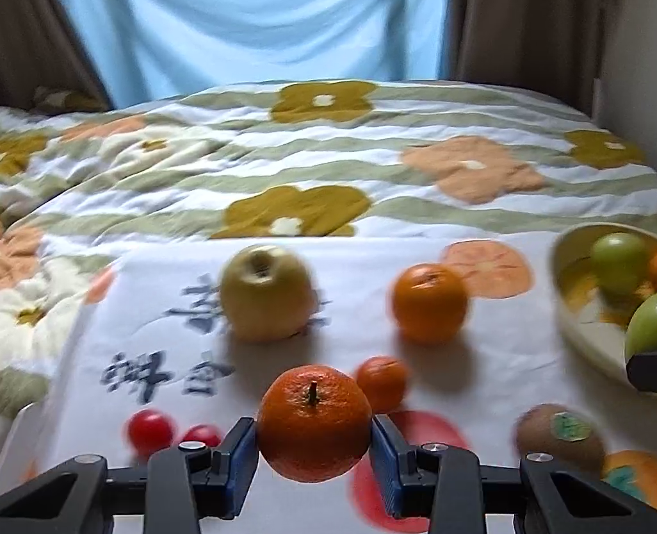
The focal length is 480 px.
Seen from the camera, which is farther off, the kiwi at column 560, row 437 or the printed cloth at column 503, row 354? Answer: The printed cloth.
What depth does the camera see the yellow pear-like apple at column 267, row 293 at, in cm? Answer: About 31.9 centimeters.
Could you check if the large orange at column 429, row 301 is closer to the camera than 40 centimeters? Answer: Yes.
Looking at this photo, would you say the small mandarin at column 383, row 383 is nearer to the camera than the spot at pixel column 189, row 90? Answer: Yes.
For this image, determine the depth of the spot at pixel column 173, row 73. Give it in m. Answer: About 1.522 meters.
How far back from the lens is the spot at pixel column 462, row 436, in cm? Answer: About 27.9 centimeters.
